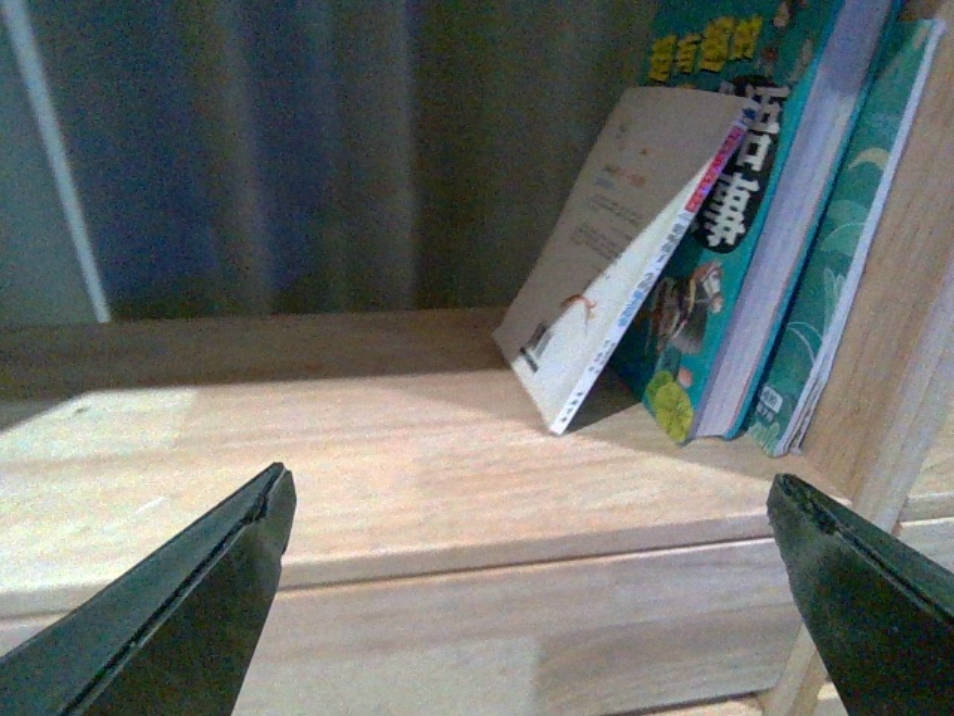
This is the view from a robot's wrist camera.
Align with the booklet: left or right? Answer: Right, no doubt.
Where's the teal book relative to the claw, left or right? Answer: I'd say right.
Find the left/right offset of the paperback relative to the tips of the gripper. Give it in inches. Answer: For the paperback: 2.7 inches to the right.
Question for the scene: gripper goes 4.2 inches ahead in its facing direction — is the booklet still beyond it? Answer yes or no. Answer: yes
How far ahead of your fingertips is the teal book, counting only the way the gripper faces (inches)? Answer: 9.1 inches along the approach axis.
